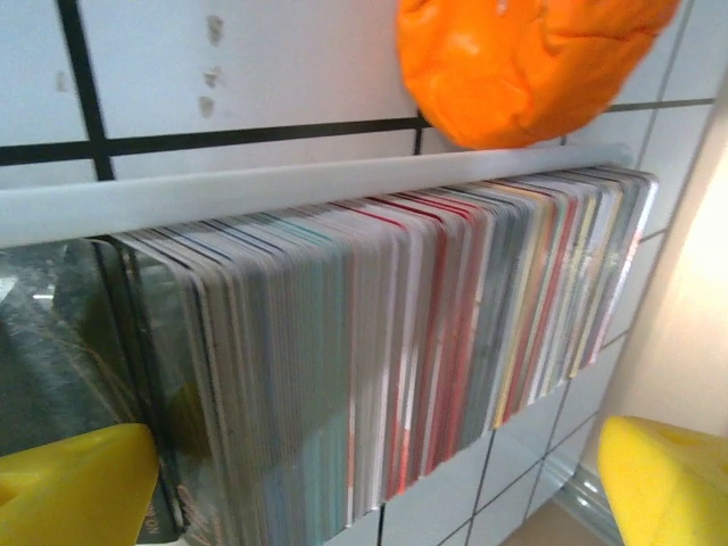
Input: I'm trying to figure out if the credit cards at <375, 341> or pixel <688, 372> is closer to the camera. Which?
Output: credit cards at <375, 341>
Input: Let me know the depth of the white tray at <283, 191>. [inches] Leave out the unit.
Output: 3.4
Input: From where this photo was taken, how far away is pixel <216, 461>, in inches? Leave out the unit.
Output: 3.1
